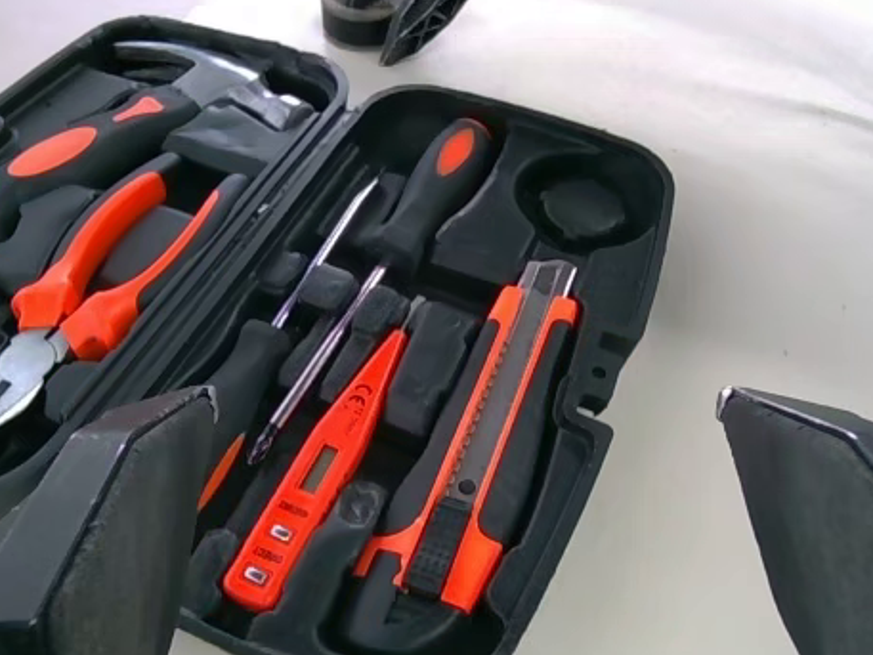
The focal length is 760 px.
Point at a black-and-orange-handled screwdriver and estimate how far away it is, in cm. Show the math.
Position in the image: (451, 520)
Edges: (432, 437), (528, 488)
Size in the image = √((528 - 432)² + (488 - 437)²) = 109 px
Real size ≈ 3.4 cm
Depth = focal length × real size / size in the image = 760 × 3.4 / 109 = 23.7 cm
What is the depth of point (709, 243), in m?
0.316
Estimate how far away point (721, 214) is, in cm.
32.6
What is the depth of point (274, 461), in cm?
24.3
